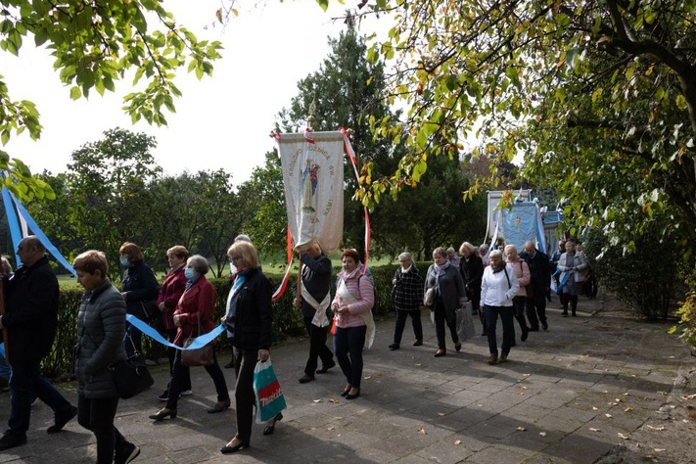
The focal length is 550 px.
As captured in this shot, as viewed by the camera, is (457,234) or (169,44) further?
(457,234)

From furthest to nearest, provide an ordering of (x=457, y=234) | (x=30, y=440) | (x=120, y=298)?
(x=457, y=234) → (x=30, y=440) → (x=120, y=298)

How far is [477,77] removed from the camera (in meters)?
4.97

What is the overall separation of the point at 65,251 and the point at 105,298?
9.00m

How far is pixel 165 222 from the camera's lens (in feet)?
38.8

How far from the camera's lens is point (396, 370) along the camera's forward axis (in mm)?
7910

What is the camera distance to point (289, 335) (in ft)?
35.2

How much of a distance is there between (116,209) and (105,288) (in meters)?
7.31

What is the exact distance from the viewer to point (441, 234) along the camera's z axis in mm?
20345

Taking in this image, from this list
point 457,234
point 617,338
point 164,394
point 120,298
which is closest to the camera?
point 120,298

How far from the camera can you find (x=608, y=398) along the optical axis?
6.29 m

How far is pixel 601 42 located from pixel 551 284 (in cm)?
1376

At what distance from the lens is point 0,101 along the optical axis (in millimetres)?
5314

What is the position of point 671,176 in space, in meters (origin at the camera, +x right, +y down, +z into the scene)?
(3.79, -0.65, 6.41)

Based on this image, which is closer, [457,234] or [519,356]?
[519,356]

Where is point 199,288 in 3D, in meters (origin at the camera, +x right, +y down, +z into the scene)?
(-1.61, 0.61, 6.00)

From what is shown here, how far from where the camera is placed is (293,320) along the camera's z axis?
10686 millimetres

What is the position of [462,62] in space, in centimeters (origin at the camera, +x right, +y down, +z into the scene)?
(101, -149, 484)

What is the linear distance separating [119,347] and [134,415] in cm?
216

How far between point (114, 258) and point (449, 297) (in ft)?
21.6

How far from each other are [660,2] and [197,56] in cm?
433

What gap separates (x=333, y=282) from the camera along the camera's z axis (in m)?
11.6

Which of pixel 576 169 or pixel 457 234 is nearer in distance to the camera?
pixel 576 169
